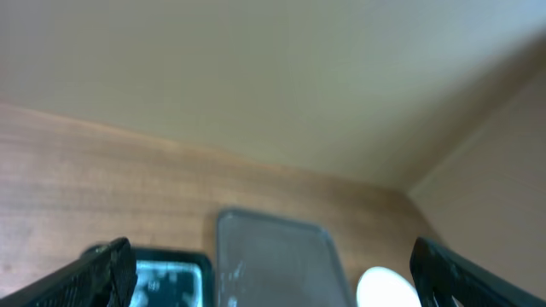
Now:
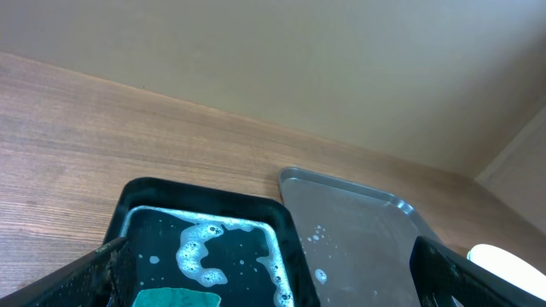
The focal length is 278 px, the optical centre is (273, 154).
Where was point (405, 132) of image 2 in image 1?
[345, 158]
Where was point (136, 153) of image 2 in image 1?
[94, 205]
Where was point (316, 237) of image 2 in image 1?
[236, 274]
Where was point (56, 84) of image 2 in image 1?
[23, 132]
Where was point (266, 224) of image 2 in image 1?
[195, 266]
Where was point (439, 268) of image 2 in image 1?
on the gripper
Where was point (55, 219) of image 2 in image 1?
[26, 281]
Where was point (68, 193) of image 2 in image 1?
[36, 254]
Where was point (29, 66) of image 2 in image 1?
out of view
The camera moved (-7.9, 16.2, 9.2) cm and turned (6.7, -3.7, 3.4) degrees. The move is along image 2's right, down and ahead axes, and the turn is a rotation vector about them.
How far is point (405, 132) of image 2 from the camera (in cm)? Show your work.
Same point in image 1: (345, 158)
Lens distortion: small
Without the rotation = (345, 158) rotated by (-6.7, 3.7, -3.4) degrees = (366, 186)
Shift in y = 186 - 132 = 54 px
Pixels from centre = 186 - 154 = 32 px
Depth = (focal length · move down - pixels from centre · move ahead) / shift = (278 · 16.2 - 32 · 9.2) / 54 = (4503.6 - 294.4) / 54 = 4209.2 / 54 = 77.9 cm
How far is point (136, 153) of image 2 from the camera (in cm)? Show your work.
Same point in image 1: (94, 205)
Lens distortion: small
Without the rotation = (94, 205) rotated by (-6.7, 3.7, -3.4) degrees = (118, 247)
Shift in y = 247 - 153 = 94 px
Pixels from centre = 247 - 154 = 93 px
Depth = (focal length · move down - pixels from centre · move ahead) / shift = (278 · 16.2 - 93 · 9.2) / 94 = (4503.6 - 855.6) / 94 = 3648 / 94 = 38.8 cm
